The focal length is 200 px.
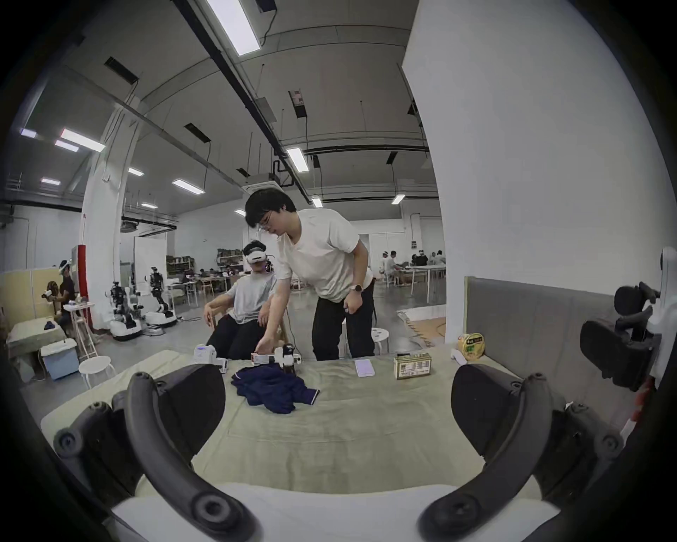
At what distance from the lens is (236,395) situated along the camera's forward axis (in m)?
0.637

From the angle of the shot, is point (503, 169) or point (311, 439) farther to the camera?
point (503, 169)

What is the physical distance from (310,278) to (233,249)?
8.972m

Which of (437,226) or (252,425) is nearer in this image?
(252,425)

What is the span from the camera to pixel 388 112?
4.576 meters

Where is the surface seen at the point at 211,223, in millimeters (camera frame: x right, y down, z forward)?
(-6242, -2367, 8414)

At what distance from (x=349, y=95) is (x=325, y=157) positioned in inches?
133.92

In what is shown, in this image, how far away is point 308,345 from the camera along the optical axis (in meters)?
2.497

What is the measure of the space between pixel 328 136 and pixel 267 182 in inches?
106.51

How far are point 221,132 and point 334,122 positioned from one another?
3.530m

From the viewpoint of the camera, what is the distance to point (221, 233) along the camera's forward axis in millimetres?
8502

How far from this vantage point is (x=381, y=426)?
480 mm

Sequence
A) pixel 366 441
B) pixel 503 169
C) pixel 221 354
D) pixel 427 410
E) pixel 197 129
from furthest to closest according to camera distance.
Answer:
pixel 197 129 > pixel 221 354 > pixel 503 169 > pixel 427 410 > pixel 366 441

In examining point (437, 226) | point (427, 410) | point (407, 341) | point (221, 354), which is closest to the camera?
point (427, 410)

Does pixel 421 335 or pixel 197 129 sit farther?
pixel 197 129

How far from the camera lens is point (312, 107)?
168.63 inches

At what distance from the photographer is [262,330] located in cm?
126.9

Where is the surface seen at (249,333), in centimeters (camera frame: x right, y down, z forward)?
(-58.9, 40.6, 119.4)

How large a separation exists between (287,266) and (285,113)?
5.643 m

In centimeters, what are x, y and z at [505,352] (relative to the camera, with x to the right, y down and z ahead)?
(72.2, 34.9, 62.3)

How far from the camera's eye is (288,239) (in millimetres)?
1049

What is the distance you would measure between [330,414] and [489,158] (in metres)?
1.342

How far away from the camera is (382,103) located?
4193 mm
